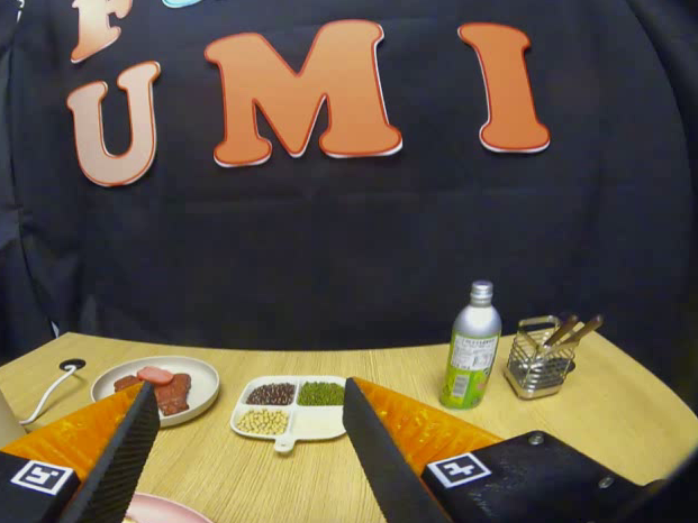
[request] Along the optical axis, what's the offset from the table seen at (x=296, y=503) to the caddy seen at (x=538, y=367)?
[reply] 14.4 centimeters
[request] Along the optical axis, what's the offset from pixel (x=83, y=403) to pixel (x=234, y=95)?
[reply] 24.2 centimeters
[request] Along the optical axis, what's the offset from the bottle seen at (x=474, y=346) to pixel (x=396, y=208)?
[reply] 28.0 centimeters
[request] Along the optical axis, what's the offset from pixel (x=398, y=441) to pixel (x=361, y=46)?
[reply] 50.3 centimeters
[request] Distance of pixel (x=305, y=263) from the lens?
[reply] 73.3 centimeters
[request] How far is pixel (x=318, y=119) from me, looking through this camera?
[reply] 65.3 centimeters
